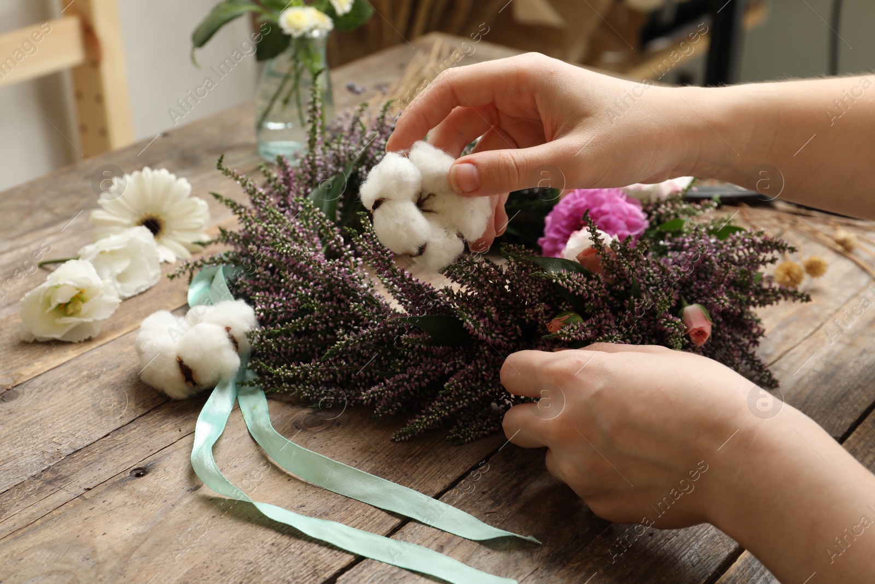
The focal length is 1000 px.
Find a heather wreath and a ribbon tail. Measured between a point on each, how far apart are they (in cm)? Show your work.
Heather wreath: pixel (479, 296), depth ~ 56.9 cm
Ribbon tail: pixel (358, 478), depth ~ 52.8 cm
Difference across the image ~ 11.6 cm
Depth difference = 56.9 - 52.8 = 4.1 cm
Straight-line distance = sqrt(difference across the image**2 + depth difference**2) = sqrt(11.6**2 + 4.1**2) = 12.3 cm
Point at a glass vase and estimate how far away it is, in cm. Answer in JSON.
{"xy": [291, 96], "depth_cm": 85.2}
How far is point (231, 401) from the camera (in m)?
0.580
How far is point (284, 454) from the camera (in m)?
0.543
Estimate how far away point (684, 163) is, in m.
0.616
